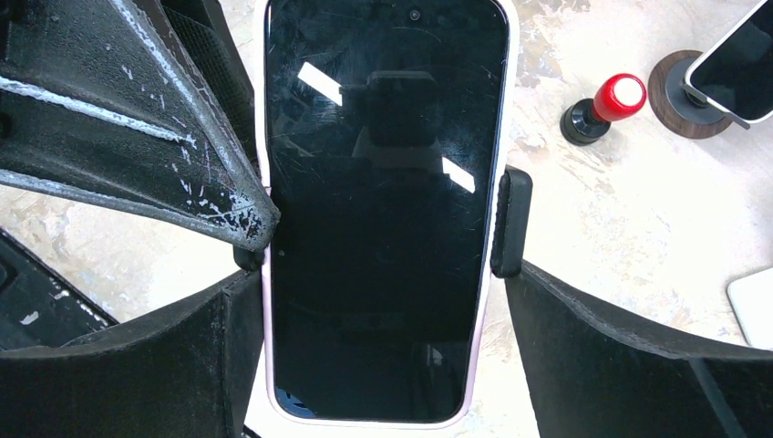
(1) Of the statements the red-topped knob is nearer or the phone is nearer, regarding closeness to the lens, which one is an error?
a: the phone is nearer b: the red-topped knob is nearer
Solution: b
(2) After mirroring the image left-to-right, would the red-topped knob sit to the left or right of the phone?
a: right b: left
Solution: b
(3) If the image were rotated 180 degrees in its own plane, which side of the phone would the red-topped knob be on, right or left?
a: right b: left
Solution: b
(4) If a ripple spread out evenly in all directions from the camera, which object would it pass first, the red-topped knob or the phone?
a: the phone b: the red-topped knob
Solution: a
